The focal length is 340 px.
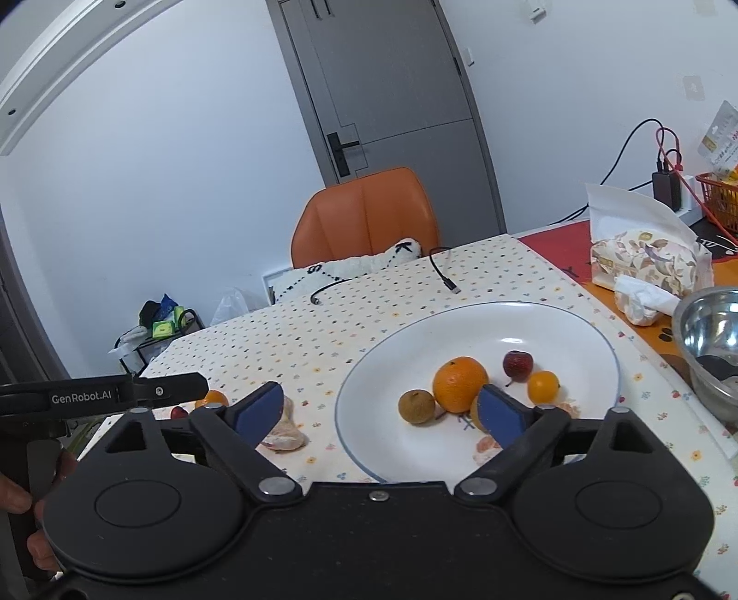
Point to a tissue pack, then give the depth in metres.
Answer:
[646, 258], 0.271 metres

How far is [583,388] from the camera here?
0.206 metres

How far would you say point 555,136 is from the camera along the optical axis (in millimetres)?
1013

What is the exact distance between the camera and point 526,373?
248 millimetres

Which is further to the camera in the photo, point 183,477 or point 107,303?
point 107,303

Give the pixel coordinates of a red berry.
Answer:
(517,365)

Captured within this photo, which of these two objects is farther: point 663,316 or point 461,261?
point 461,261

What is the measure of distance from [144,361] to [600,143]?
101.55 inches

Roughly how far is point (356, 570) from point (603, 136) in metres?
1.105

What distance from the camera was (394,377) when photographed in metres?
0.296

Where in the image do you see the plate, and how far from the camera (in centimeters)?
(571, 317), 25.2 centimeters

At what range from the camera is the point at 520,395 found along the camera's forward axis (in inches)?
9.51

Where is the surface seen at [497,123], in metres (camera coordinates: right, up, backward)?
(0.564, 0.864, -1.424)

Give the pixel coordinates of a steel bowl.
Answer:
(710, 341)

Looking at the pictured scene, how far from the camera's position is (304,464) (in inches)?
9.89

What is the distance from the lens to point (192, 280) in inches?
72.29

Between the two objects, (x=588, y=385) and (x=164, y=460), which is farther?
(x=588, y=385)

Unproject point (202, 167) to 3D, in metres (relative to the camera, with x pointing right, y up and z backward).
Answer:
(-0.971, 0.750, -1.604)

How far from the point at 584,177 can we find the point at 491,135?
2.447 feet

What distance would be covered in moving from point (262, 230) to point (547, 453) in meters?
1.882

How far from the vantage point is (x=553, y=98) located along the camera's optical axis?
0.910 m

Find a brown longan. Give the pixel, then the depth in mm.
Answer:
(416, 406), 240 mm
